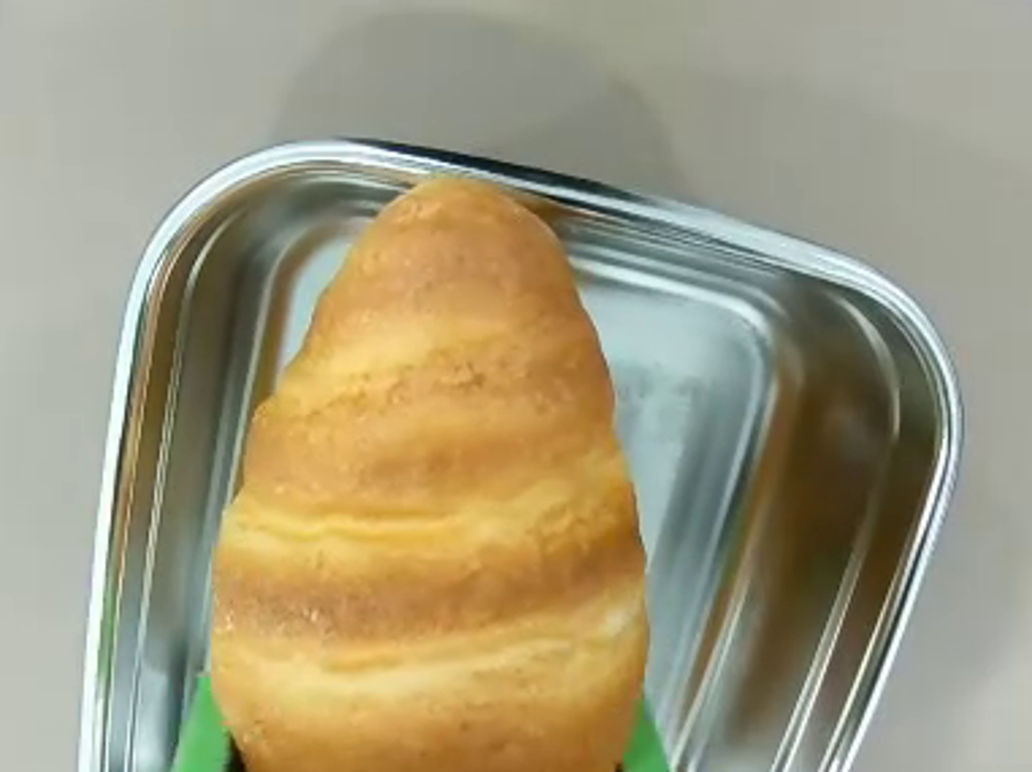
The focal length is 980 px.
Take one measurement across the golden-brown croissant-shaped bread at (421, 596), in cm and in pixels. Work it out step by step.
Actual span ≈ 5.6 cm
Edges: (219, 547), (645, 652)
Apparent span = √((645 − 219)² + (652 − 547)²) = 439 px
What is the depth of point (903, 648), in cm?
20.5
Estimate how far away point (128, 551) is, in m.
0.151
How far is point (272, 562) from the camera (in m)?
0.118
